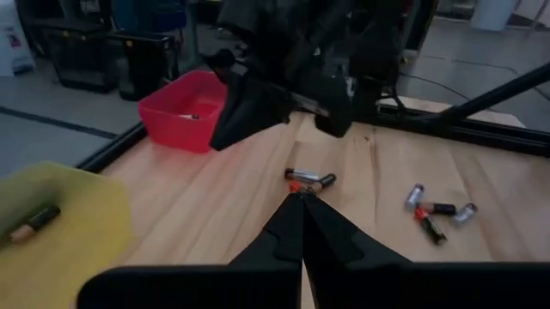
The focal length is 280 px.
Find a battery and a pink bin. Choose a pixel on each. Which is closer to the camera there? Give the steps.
Battery: at (438, 237), depth ~ 33.2 cm
Pink bin: at (193, 95), depth ~ 56.8 cm
Depths: 33.2 < 56.8
Closer to the camera: battery
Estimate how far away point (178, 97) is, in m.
0.529
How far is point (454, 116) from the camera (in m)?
0.524
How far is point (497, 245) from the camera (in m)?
0.338
